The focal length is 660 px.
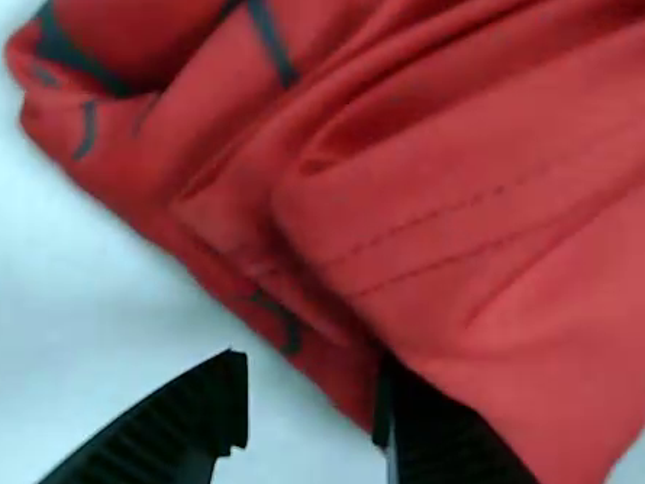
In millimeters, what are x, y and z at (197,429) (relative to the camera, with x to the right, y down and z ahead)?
(-20, 30, 104)

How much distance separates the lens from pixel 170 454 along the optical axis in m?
0.10

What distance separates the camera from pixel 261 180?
11.7 centimetres

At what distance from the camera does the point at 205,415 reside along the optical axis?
108 mm

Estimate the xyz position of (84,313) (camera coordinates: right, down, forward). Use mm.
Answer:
(-56, 17, 151)

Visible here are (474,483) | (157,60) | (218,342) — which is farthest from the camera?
(218,342)

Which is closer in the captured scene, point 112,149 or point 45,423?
point 112,149

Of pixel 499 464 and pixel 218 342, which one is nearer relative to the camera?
pixel 499 464

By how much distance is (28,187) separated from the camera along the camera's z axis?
0.432 ft

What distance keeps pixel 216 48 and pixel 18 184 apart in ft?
0.17

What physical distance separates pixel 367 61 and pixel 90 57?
0.05 m

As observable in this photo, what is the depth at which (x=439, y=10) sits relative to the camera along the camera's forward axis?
11.3cm

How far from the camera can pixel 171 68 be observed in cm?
12.3

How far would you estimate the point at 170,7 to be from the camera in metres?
0.11

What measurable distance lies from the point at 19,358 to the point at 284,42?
0.333 feet

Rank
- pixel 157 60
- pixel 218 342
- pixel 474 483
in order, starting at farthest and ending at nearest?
pixel 218 342 > pixel 157 60 > pixel 474 483

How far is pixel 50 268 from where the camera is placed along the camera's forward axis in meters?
0.14

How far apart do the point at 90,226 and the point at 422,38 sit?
7.7cm

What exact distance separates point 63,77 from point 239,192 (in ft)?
0.13

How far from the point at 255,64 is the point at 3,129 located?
2.01 inches

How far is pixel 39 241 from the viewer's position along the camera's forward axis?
13.9 centimetres

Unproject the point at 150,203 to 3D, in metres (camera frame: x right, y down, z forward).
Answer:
(-0.034, -0.008, 0.128)

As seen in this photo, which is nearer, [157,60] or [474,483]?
[474,483]
